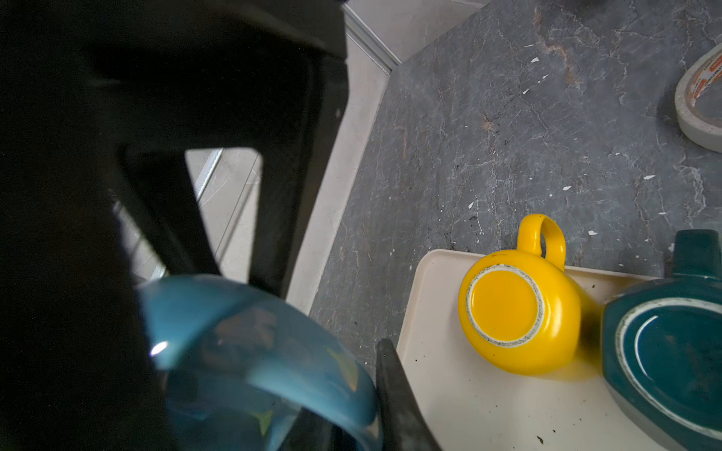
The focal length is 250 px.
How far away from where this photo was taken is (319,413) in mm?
54

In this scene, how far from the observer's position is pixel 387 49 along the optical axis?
2.307ft

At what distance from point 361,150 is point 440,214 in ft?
1.226

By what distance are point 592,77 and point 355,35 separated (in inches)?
22.19

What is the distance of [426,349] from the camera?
0.315m

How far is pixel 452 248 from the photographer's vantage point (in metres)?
0.342

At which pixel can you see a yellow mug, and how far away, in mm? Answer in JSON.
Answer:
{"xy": [516, 312], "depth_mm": 168}

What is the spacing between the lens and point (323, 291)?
0.561m

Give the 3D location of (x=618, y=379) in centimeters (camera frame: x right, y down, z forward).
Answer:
(11.8, 7.1, 11.6)

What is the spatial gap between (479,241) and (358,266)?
244 mm

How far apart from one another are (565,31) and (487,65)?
0.349ft

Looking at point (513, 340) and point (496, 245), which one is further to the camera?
point (496, 245)

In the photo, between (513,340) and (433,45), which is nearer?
(513,340)

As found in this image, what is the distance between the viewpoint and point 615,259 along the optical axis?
0.214 m

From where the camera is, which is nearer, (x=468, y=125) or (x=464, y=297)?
(x=464, y=297)

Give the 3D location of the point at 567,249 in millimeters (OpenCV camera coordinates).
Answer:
(198, 32, 242)

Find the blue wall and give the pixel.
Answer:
[254, 351]

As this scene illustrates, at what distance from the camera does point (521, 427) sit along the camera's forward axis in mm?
220

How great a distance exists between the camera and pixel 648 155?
0.725 feet
